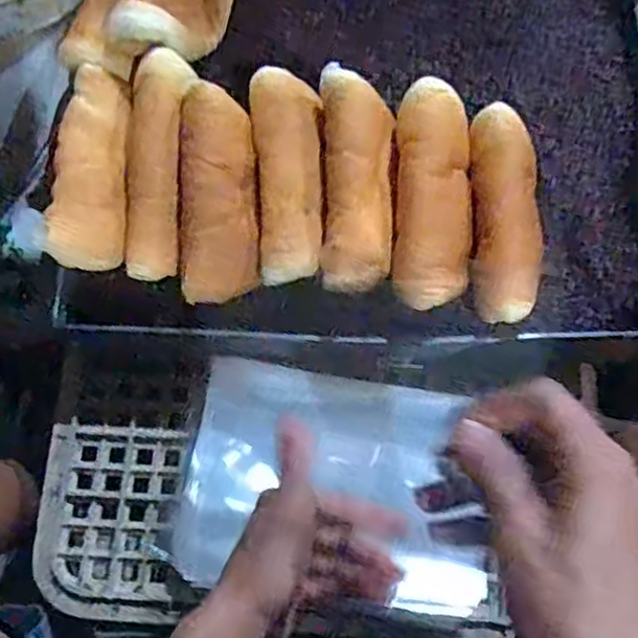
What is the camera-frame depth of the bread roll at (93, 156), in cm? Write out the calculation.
Edges: (92, 64), (83, 270)
Real size across the view ≈ 14.9 cm
Size in pixels = sqrt((92 - 83)^2 + (270 - 64)^2) = 206 px
Focal length ≈ 720 px
Depth = focal length * real size / size in pixels = 720 * 14.9 / 206 = 52.1 cm
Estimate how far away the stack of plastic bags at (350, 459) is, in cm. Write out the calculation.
Edges: (168, 529), (495, 572)
Real size across the view ≈ 24.1 cm
Size in pixels = sqrt((495 - 168)^2 + (572 - 529)^2) = 330 px
Depth = focal length * real size / size in pixels = 720 * 24.1 / 330 = 52.6 cm
